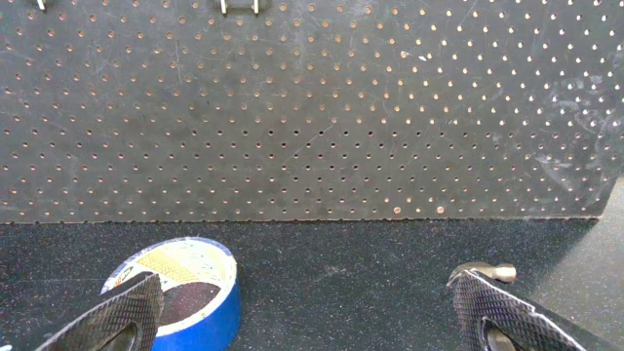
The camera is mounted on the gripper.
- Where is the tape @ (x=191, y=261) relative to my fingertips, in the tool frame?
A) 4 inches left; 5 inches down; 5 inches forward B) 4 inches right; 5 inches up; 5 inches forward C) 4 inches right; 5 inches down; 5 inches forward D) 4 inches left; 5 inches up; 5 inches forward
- A)
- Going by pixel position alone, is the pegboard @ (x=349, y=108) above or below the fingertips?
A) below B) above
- B)
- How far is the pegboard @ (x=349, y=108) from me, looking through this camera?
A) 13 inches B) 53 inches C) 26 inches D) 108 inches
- A)
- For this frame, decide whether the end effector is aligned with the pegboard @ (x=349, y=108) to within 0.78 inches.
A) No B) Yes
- A)
